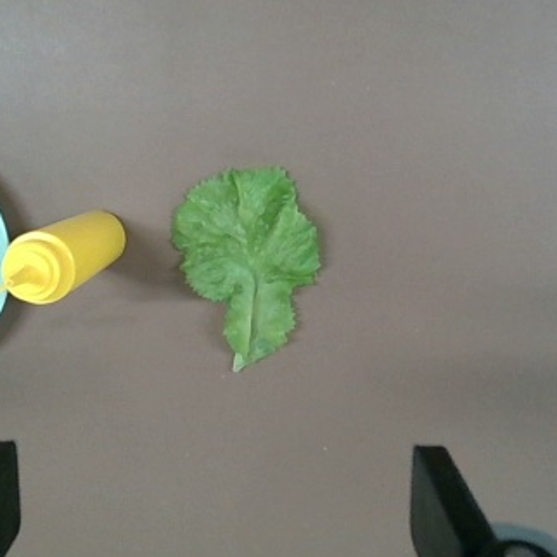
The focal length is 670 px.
Query: If the leaf near [244, 236] should be pushed toward the yellow bottle near [51, 258], do the fingers go on its left or right side in the camera image?
1) left
2) right
Result: 2
Query: To drag the leaf near [244, 236] away from the yellow bottle near [51, 258], should I pull it leftward in the picture?
1) no
2) yes
Result: 1
